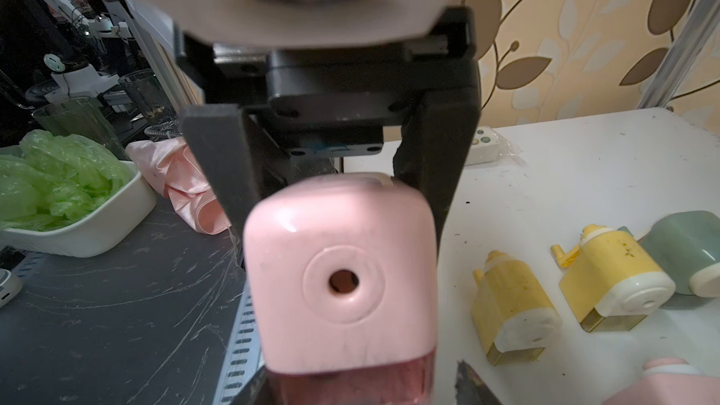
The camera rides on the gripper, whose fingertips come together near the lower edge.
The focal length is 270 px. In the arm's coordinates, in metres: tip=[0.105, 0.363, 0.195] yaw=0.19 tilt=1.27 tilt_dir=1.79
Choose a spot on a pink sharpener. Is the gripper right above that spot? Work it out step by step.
Pink sharpener: pixel (339, 239)
Spot straight below the gripper: (367, 383)
Offset right in the image ≈ -0.002 m
Offset up in the image ≈ 0.015 m
Image right, in the arm's axes = (cos(yaw), sin(yaw)) = (cos(0.19), sin(0.19)) = (0.982, 0.189)
Image up, in the arm's axes = (-sin(yaw), cos(yaw)) = (-0.189, 0.982)
Move = offset right × image right + offset up × image up = -0.002 × (0.982, 0.189) + 0.015 × (-0.189, 0.982) = (-0.005, 0.014) m
Goal = tip + move = (0.105, 0.363) + (-0.005, 0.014) = (0.100, 0.377) m
Length of the move = √((-0.005)² + 0.014²) = 0.015 m
Lined up (within 0.02 m)? 0.015 < 0.02, so yes
